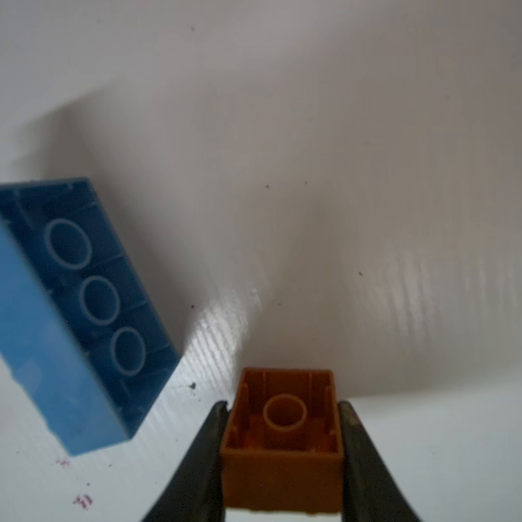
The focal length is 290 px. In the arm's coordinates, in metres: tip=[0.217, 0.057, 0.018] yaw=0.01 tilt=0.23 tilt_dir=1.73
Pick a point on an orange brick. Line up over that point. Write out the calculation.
Orange brick: at (282, 461)
Spot straight below the gripper: (283, 423)
Offset right in the image: about 0.000 m
Offset up in the image: about 0.009 m, after correcting for the viewing angle (in raw pixels, the point is below the landing spot)
Image right, in the arm's axes = (cos(yaw), sin(yaw)) = (cos(0.01), sin(0.01)) = (1.000, 0.010)
Image up, in the arm's axes = (-sin(yaw), cos(yaw)) = (-0.010, 1.000)
Move = offset right * image right + offset up * image up = 0.000 * (1.000, 0.010) + 0.009 * (-0.010, 1.000) = (0.000, 0.009) m
New position = tip + move = (0.217, 0.057) + (0.000, 0.009) = (0.217, 0.066) m
Distance to move = sqrt(0.000^2 + 0.009^2) = 0.009 m
Lined up before the move (within 0.02 m)? 0.009 < 0.02, so yes
